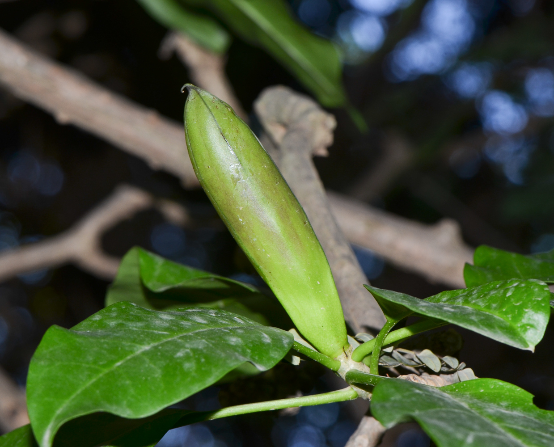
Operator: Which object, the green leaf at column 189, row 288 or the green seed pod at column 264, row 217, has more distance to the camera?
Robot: green leaf
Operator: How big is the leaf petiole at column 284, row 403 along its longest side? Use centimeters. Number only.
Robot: 3.6
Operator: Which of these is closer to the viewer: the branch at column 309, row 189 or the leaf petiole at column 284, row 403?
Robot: leaf petiole
